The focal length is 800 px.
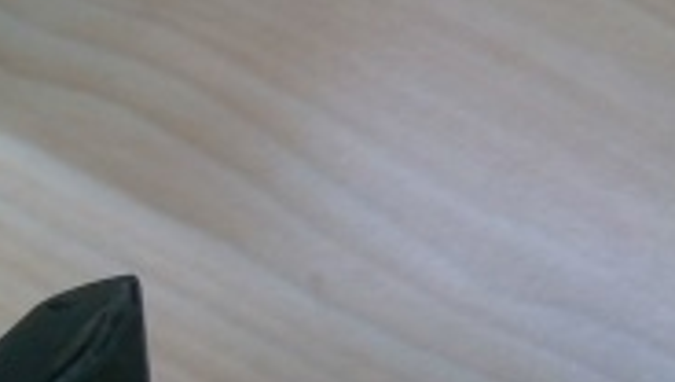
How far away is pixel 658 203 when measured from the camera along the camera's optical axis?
0.18 meters

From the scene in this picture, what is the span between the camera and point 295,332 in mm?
172

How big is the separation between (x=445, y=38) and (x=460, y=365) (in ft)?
0.28

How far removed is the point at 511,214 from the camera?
184 mm

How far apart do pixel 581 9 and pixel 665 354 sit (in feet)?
0.31

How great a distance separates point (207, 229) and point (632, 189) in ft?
0.33

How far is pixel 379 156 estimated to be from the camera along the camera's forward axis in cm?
19.2

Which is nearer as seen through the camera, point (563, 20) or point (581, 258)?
point (581, 258)

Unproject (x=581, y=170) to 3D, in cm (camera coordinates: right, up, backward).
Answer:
(5.9, 0.5, -18.8)

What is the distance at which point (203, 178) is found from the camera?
190mm

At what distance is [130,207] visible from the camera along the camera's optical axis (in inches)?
7.38

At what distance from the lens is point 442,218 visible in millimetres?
184

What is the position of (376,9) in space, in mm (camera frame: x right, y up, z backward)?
(11, 47, -213)

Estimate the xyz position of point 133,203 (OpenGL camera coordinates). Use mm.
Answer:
(-47, -3, -188)

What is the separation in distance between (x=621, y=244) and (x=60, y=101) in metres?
0.14

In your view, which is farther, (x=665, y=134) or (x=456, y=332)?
(x=665, y=134)

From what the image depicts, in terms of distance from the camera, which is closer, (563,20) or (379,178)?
(379,178)

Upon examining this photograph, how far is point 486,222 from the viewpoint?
0.600ft

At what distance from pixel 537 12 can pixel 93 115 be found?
0.380 feet

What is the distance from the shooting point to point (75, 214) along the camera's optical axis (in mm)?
187
